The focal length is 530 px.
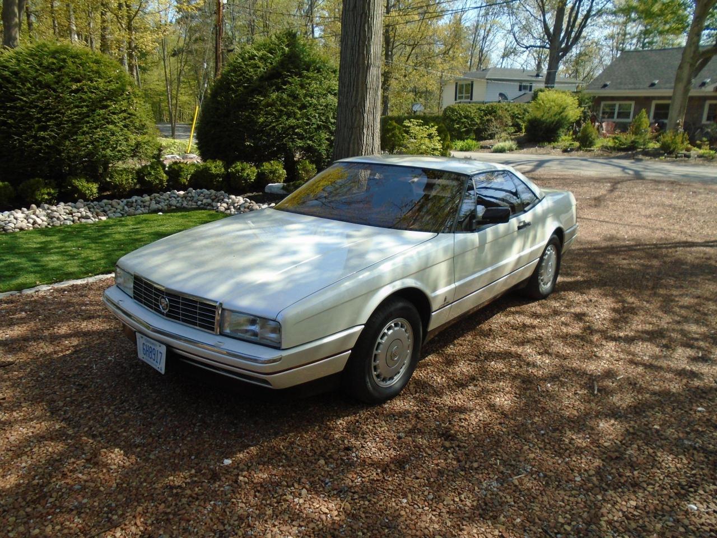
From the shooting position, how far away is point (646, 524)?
2477mm

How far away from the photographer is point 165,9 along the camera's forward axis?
24.5 meters

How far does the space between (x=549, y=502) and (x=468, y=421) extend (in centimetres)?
77

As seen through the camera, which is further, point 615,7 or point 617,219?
point 615,7

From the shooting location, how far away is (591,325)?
16.2 feet

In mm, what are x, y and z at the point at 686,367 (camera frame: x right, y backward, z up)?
(2573, -4121, -771)

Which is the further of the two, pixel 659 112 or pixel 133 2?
pixel 659 112

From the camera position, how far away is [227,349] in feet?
9.20

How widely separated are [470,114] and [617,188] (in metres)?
17.7

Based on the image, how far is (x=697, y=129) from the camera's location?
24.9m

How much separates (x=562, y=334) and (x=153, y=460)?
139 inches

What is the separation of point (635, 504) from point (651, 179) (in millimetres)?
13799

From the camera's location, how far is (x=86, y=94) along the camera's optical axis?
919 centimetres

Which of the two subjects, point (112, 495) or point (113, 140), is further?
point (113, 140)

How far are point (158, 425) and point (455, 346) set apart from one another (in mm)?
2398

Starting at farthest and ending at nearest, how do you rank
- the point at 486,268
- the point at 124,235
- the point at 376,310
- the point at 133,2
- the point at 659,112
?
the point at 659,112, the point at 133,2, the point at 124,235, the point at 486,268, the point at 376,310

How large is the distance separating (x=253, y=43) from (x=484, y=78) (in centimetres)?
3824

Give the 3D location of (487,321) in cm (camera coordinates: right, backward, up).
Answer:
(122, -496, -50)

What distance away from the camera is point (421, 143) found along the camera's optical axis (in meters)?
11.8

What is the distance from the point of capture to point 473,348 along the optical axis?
4.37 m

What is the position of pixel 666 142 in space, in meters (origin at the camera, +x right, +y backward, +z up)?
(11.71, -19.95, 4.82)

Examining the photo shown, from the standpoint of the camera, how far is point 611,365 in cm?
414

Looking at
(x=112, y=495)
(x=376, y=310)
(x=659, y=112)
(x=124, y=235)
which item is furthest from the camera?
(x=659, y=112)
